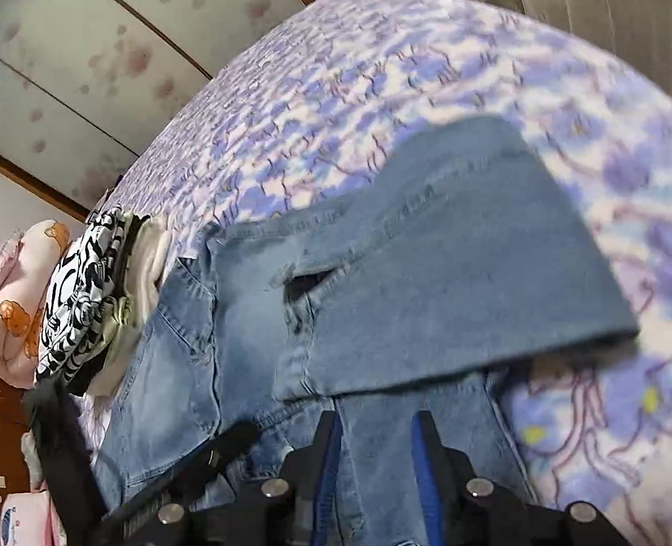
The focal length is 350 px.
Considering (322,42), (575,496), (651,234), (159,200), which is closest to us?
(575,496)

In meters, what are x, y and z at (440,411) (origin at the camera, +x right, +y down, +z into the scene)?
(0.065, 0.085, 0.198)

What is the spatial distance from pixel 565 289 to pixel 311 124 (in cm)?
41.1

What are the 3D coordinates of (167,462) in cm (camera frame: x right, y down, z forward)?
(-21.4, 21.8, 34.3)

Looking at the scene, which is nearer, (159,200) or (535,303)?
(535,303)

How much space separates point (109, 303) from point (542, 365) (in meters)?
0.549

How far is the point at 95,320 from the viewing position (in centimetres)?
44.3

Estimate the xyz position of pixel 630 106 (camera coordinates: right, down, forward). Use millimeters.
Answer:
(262, -174, 211)

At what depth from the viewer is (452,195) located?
0.779 feet

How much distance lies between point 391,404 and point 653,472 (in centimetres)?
18.1

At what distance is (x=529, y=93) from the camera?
0.279 meters

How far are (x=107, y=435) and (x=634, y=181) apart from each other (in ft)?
2.593

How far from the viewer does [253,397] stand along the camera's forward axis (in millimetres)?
304

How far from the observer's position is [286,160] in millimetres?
461

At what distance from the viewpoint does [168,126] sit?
4.202 feet

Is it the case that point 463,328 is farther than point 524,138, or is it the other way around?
point 524,138

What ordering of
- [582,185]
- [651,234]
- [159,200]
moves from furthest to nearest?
[159,200] → [582,185] → [651,234]

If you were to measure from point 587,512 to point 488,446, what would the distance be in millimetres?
125

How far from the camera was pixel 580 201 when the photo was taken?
0.208 meters

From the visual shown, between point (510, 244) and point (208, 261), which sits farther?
point (208, 261)

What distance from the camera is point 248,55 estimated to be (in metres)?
1.096

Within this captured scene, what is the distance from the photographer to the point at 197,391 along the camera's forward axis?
359mm

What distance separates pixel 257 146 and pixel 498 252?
453mm
